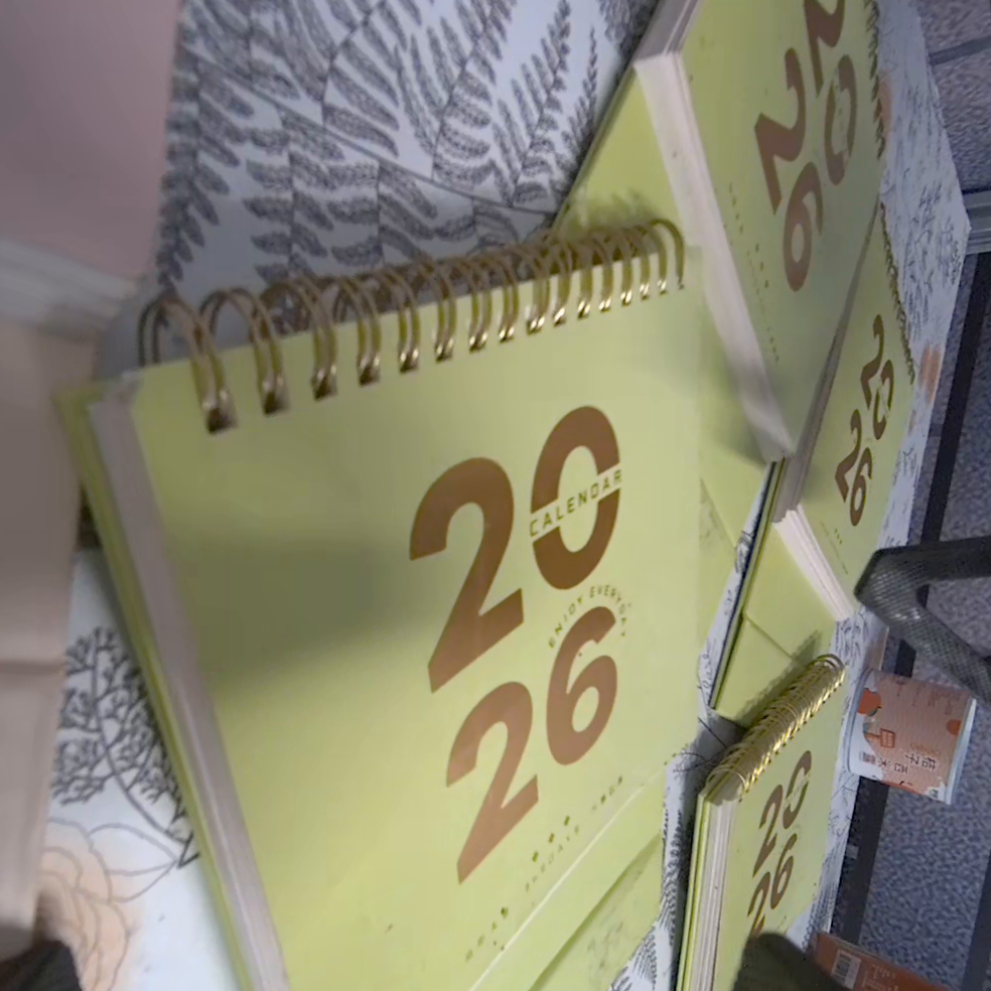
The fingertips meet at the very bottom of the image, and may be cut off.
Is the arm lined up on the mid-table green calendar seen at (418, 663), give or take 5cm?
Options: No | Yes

Yes

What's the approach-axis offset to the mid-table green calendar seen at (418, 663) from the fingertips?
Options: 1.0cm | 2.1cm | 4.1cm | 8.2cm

4.1cm

